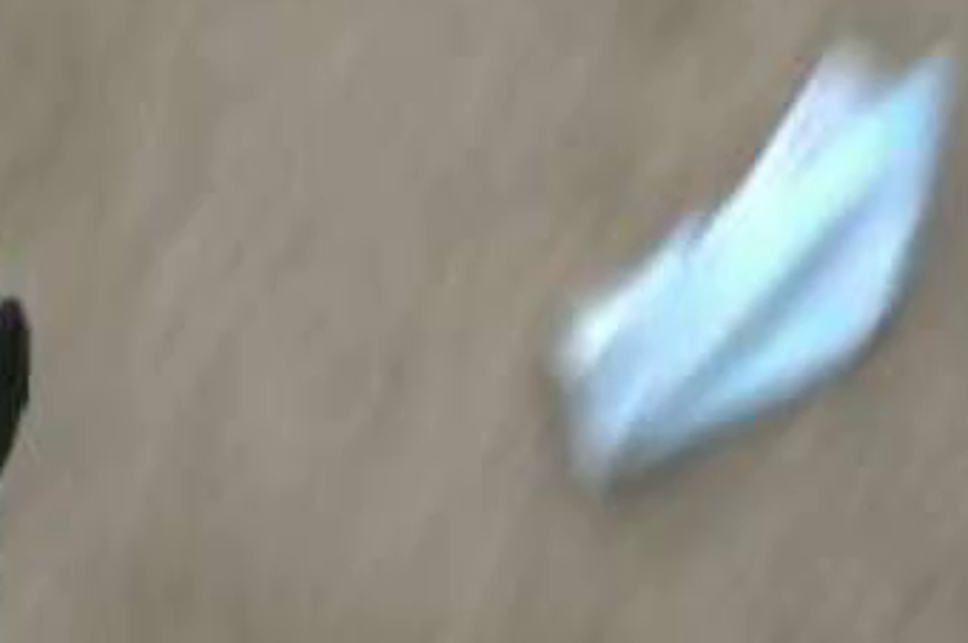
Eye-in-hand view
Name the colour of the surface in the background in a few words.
Greyish brown
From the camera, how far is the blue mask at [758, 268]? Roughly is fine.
414 millimetres
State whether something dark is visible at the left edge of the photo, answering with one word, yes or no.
Yes
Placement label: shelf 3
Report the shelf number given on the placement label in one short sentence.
The label says shelf 3.
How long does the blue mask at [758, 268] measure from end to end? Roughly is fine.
176 millimetres
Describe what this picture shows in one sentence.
A blurry close-up shows a folded, pale object lying on a plain surface, with a bit of something dark at the left edge.
